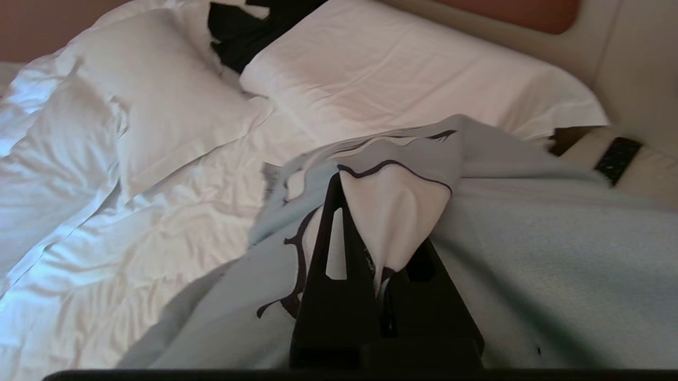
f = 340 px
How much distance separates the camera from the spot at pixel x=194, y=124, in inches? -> It's roughly 38.5 inches from the lens.
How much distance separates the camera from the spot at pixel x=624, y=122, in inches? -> It's roughly 27.8 inches from the lens.
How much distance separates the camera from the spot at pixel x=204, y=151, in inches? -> It's roughly 39.6 inches from the lens.
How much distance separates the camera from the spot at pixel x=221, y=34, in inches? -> It's roughly 50.1 inches from the lens.
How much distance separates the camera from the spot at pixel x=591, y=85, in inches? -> It's roughly 27.7 inches from the lens.
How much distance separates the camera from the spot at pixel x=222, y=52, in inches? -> It's roughly 50.0 inches from the lens.
